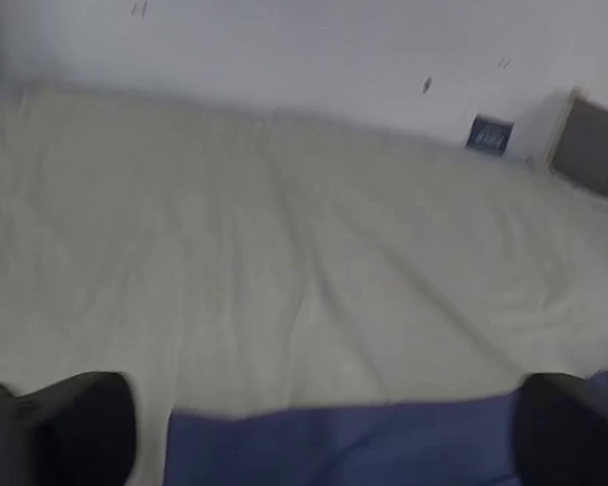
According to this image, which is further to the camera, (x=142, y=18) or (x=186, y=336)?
(x=142, y=18)

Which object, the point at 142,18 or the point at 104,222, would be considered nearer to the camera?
the point at 104,222

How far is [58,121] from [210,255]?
59.1 centimetres

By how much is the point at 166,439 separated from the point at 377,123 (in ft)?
3.824

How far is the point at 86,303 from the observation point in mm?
372

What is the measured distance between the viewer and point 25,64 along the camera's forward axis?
3.334ft

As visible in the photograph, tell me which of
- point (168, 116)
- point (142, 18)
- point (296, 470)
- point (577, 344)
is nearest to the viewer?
point (296, 470)

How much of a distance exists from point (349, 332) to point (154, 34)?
1.096 meters

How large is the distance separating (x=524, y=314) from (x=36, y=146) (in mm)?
922

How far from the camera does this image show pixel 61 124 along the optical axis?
72.6cm

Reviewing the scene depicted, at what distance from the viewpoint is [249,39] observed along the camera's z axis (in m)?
1.051

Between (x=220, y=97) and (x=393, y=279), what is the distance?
0.907m

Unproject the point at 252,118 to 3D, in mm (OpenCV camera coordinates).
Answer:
(-143, -338, 991)

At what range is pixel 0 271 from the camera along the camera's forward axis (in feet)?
1.196

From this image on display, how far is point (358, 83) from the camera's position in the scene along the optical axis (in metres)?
1.149

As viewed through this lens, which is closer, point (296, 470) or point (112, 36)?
point (296, 470)

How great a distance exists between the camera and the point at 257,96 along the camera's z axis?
1157mm

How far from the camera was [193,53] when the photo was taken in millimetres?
1063

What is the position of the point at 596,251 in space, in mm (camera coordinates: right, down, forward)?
(664, 41, 698)

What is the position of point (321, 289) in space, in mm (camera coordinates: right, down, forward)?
(22, 58, 476)

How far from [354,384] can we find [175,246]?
0.282 metres

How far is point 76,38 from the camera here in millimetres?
993

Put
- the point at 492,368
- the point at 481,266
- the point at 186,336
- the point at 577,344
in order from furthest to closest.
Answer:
1. the point at 481,266
2. the point at 577,344
3. the point at 492,368
4. the point at 186,336
